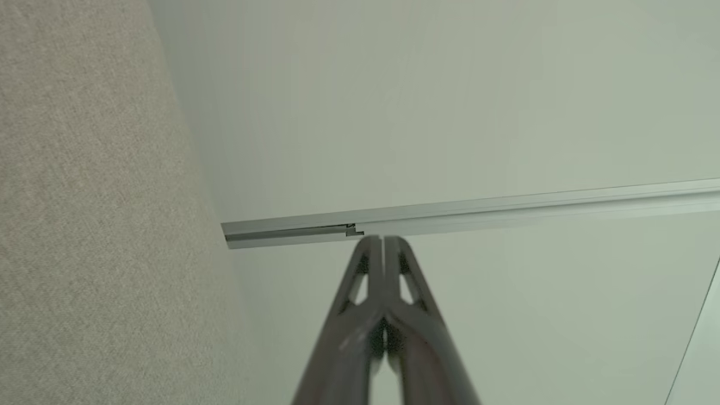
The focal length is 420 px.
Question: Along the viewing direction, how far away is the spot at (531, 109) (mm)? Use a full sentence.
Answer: The depth of the spot at (531, 109) is 680 millimeters.

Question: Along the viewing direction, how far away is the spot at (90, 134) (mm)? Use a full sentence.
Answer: The depth of the spot at (90, 134) is 241 millimeters.

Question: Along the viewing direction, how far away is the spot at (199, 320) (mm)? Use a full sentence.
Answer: The depth of the spot at (199, 320) is 342 millimeters.

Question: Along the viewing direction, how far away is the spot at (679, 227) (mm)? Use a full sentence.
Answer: The depth of the spot at (679, 227) is 781 millimeters.

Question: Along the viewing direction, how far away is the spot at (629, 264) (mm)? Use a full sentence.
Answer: The depth of the spot at (629, 264) is 822 millimeters.

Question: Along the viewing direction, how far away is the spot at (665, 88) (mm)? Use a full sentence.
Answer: The depth of the spot at (665, 88) is 658 millimeters.

